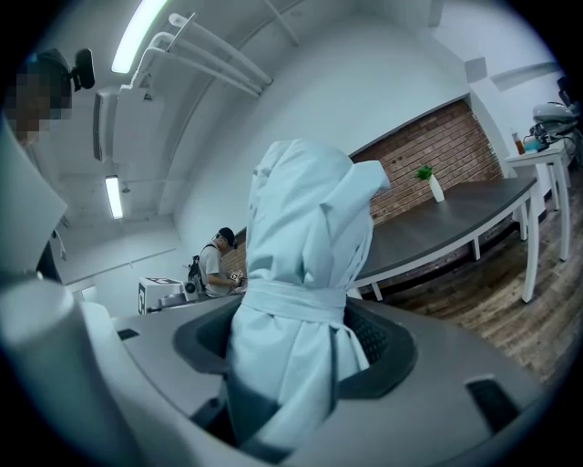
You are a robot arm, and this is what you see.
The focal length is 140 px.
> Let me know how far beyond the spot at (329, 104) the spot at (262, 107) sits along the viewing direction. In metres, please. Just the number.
0.3
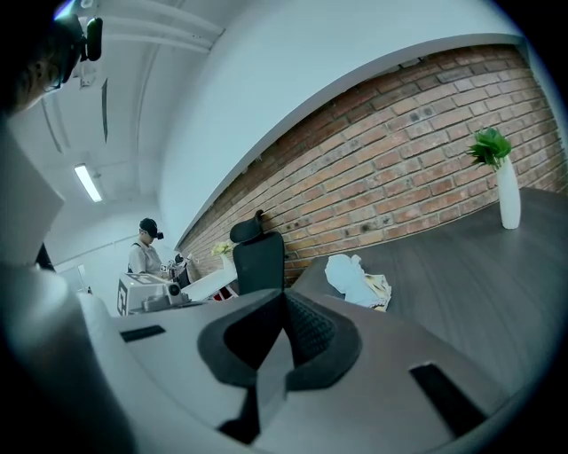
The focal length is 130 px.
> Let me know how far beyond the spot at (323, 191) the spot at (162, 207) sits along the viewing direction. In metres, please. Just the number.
1.9
